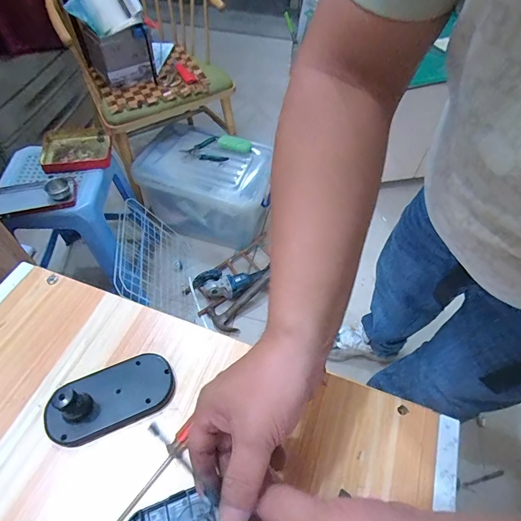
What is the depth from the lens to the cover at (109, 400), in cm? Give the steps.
Opposite edges: (44, 427), (173, 372)
True size across the view ~ 14.2 cm
Apparent size = sqrt((173 - 44)**2 + (427 - 372)**2) = 140 px
Focal length ~ 370 px
Depth = focal length * true size / apparent size = 370 * 14.2 / 140 = 37.5 cm
